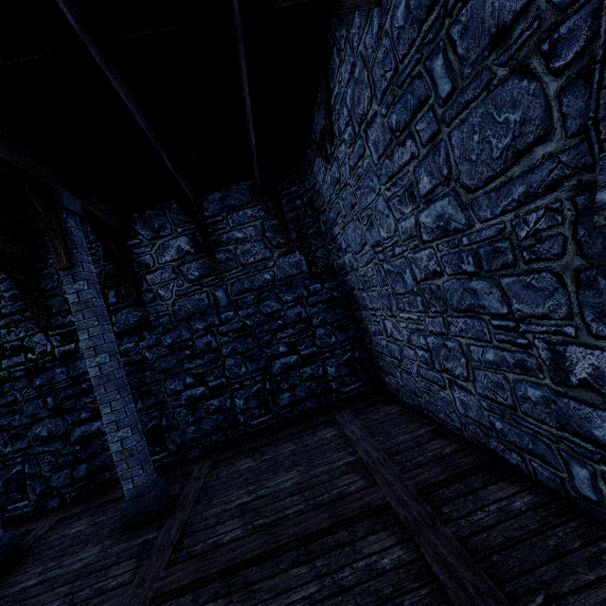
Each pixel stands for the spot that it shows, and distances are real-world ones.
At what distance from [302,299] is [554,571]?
5.87m

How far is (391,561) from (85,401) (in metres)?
6.97

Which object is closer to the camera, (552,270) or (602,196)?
(602,196)

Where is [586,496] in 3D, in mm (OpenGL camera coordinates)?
(2318, -1583, -2477)

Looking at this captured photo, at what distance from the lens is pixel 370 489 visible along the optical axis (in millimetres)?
3668

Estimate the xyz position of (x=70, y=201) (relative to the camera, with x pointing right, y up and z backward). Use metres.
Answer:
(-3.88, 1.70, -5.06)

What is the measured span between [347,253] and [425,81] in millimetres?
3991

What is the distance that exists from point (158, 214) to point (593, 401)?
8.25 m

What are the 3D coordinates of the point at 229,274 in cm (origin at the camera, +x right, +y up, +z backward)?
(-182, 72, -752)

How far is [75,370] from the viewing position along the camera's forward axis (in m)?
6.90

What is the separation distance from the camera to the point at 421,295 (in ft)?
13.4

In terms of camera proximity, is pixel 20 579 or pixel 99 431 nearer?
pixel 20 579

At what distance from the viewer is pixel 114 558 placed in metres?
4.02

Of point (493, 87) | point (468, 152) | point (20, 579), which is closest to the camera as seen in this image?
point (493, 87)

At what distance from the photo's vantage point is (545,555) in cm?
229

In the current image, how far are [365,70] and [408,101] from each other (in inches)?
40.9

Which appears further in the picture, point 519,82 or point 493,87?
point 493,87

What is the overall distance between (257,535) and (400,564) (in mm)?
1690

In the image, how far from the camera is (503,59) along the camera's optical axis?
79.5 inches

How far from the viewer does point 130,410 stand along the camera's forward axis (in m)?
4.94

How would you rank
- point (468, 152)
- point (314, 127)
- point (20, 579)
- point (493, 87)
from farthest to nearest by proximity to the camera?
point (314, 127) → point (20, 579) → point (468, 152) → point (493, 87)

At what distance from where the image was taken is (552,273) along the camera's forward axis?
2156mm

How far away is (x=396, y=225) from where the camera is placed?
415 cm
